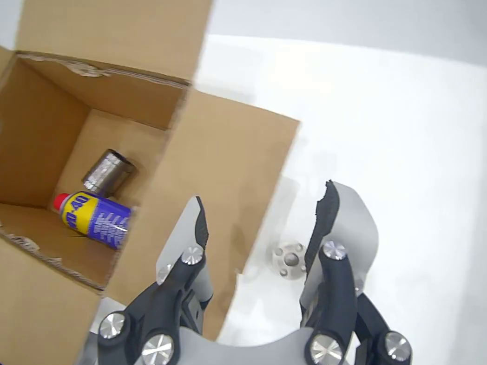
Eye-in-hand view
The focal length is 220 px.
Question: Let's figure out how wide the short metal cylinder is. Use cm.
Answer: 5

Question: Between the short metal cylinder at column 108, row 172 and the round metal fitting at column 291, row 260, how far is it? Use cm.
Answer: 32

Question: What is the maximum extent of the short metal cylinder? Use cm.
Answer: 8

